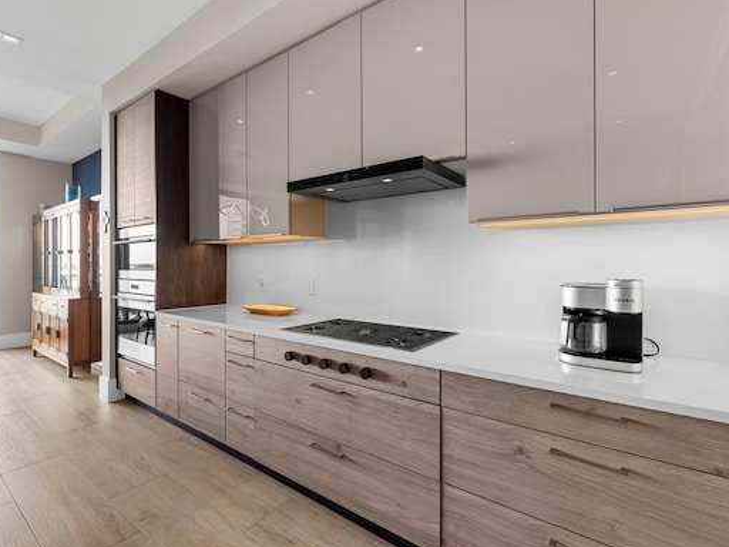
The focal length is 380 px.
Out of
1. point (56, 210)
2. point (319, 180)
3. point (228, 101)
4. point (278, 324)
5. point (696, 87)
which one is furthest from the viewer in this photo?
point (56, 210)

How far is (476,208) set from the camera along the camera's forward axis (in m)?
1.60

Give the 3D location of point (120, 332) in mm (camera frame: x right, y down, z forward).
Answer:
(-2148, 524, 3397)

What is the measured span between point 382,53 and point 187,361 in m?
2.30

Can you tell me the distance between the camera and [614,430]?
1.07m

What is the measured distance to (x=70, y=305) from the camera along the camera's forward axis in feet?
14.0

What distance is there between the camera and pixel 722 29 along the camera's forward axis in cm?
110

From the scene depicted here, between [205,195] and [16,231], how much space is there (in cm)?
466

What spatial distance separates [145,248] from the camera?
307cm

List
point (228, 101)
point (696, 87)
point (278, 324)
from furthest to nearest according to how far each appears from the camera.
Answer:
point (228, 101) → point (278, 324) → point (696, 87)

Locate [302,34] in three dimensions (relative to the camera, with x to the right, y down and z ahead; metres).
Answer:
(-0.36, -1.39, 2.23)

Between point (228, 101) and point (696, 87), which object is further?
point (228, 101)

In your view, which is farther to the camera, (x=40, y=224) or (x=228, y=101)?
(x=40, y=224)

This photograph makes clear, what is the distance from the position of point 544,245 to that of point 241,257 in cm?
243

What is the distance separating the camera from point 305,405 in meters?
1.89

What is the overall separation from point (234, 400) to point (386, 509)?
3.79 ft

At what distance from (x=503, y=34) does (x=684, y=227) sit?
3.41 feet

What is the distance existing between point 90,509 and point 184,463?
499 millimetres

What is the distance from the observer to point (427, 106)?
5.73 ft

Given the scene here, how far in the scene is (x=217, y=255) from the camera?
11.0 feet

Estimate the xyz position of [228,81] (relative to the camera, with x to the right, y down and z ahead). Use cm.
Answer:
(-99, -141, 281)

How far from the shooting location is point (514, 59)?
58.7 inches

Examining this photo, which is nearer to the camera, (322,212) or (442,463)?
(442,463)
